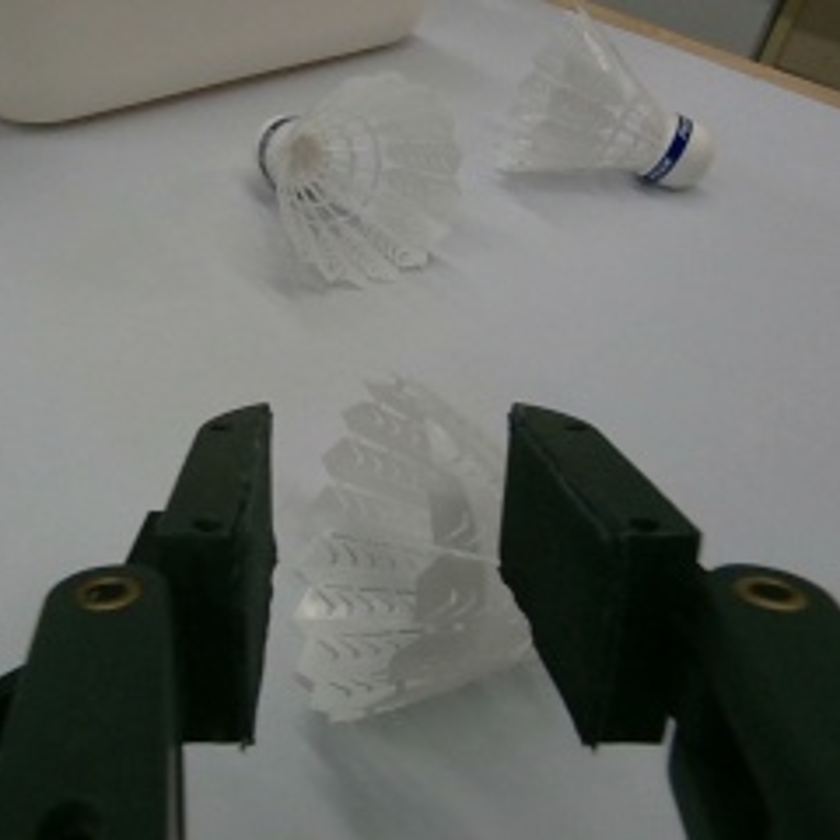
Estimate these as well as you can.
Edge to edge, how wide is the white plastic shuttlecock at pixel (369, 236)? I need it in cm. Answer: 6.0 centimetres.
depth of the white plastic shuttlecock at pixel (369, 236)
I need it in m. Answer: 0.265 metres.
